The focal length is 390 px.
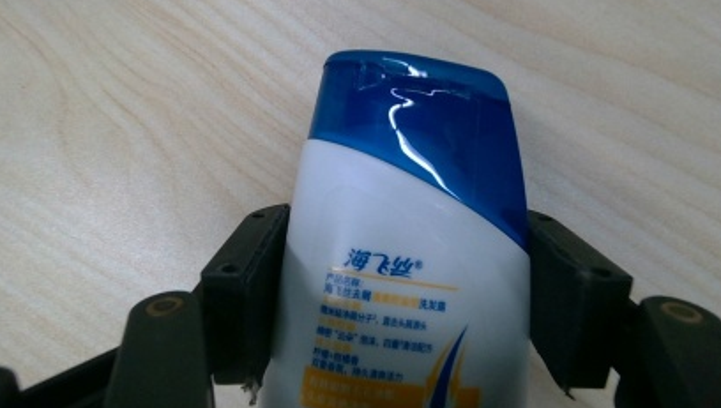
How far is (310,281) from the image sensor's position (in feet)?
0.212

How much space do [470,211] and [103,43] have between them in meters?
0.116

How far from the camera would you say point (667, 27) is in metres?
0.112

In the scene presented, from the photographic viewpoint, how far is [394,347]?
0.204 ft

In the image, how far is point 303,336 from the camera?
0.210ft

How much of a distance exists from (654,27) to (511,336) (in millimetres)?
105

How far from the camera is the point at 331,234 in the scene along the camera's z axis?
0.211 ft

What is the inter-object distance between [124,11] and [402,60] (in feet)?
0.314

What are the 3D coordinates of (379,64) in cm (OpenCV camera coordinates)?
(0.3, -2.4, 6.6)

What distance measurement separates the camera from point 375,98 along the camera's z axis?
0.216 ft

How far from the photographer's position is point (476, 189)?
6.6cm

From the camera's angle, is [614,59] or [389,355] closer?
[389,355]

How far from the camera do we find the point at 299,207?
6.9 centimetres

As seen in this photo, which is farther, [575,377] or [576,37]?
[576,37]

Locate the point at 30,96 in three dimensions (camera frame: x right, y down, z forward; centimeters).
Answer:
(-9.7, -3.2, 11.1)

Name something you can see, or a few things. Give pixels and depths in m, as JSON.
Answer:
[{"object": "cap", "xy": [417, 131], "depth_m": 0.065}]

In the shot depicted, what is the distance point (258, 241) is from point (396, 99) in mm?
36
